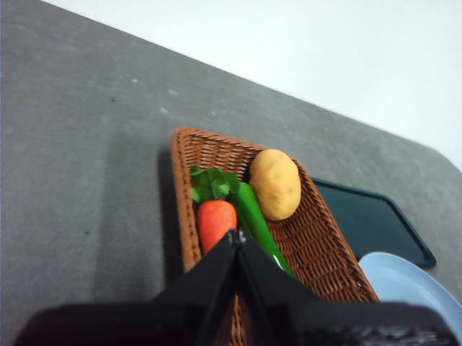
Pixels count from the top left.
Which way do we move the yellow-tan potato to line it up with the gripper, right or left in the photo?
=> left
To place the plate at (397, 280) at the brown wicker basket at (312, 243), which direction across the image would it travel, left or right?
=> left
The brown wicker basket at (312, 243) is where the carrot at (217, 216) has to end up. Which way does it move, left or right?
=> right
